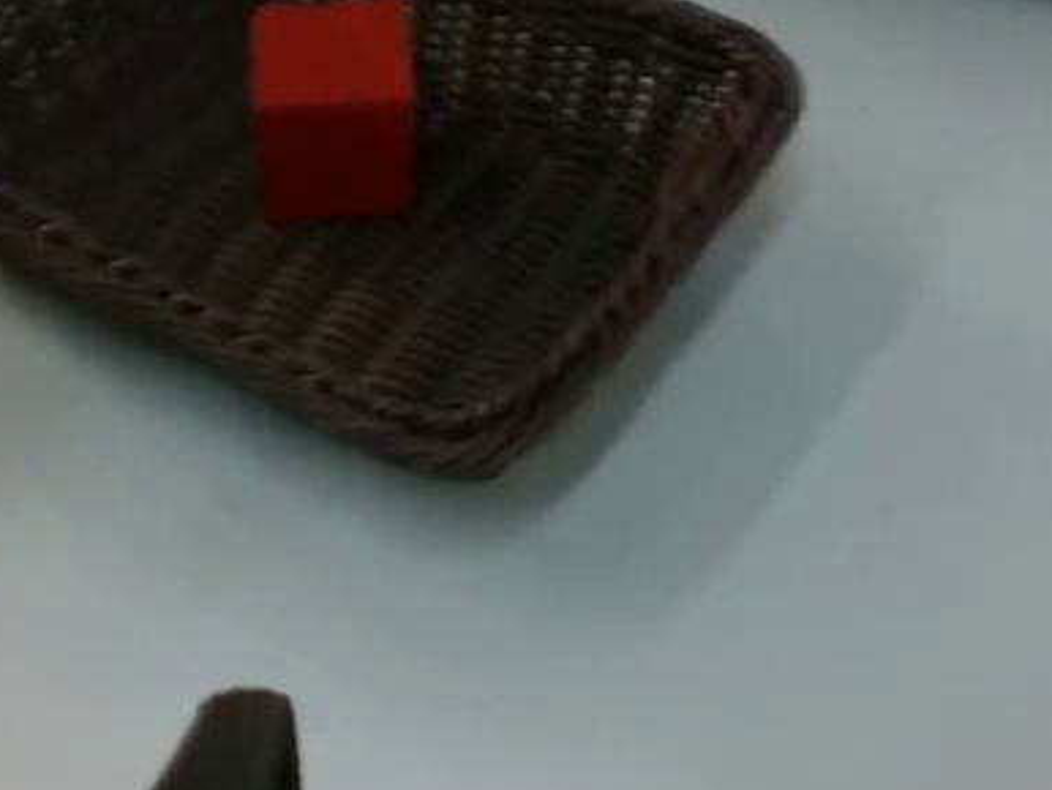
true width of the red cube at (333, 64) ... 4.8 cm
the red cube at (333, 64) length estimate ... 6.7 cm
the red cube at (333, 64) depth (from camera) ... 50.9 cm
